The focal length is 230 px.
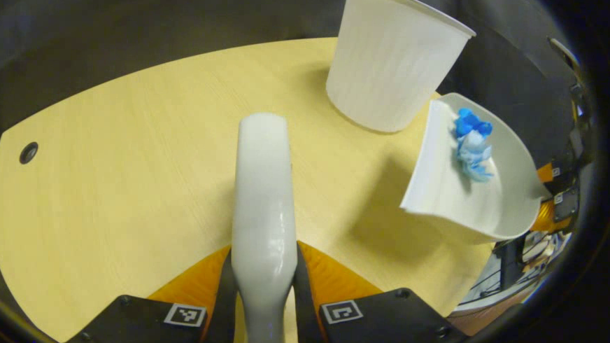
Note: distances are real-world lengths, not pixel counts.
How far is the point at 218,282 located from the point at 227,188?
17.2 cm

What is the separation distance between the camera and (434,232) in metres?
0.294

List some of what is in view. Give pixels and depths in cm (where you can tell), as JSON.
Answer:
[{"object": "round wooden table", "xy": [128, 173], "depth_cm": 22.2}, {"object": "dustpan", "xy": [471, 192]}, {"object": "paper balls", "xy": [471, 144]}, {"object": "white ribbed bin", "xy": [390, 64], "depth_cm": 26.2}, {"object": "small broom", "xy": [264, 186], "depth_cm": 13.2}]

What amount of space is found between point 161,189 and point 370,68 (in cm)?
34.0

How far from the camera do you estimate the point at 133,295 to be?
0.147m

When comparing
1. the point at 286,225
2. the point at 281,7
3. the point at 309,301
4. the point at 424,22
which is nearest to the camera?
the point at 309,301

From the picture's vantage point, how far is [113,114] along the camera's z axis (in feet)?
0.854

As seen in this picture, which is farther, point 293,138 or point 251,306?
point 293,138

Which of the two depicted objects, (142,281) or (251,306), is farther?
(142,281)

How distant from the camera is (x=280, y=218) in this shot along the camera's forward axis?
0.416ft

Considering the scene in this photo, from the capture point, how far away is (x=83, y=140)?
0.217 m

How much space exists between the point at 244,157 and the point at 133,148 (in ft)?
0.741

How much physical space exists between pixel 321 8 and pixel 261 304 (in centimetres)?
71.7

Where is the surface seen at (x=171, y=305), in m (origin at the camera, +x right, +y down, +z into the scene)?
(-0.050, 0.067, 0.065)

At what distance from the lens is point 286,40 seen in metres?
0.540

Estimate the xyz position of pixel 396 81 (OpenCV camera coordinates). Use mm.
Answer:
(140, -141, 281)

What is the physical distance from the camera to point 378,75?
28.5 cm

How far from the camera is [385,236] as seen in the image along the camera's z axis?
27.2cm
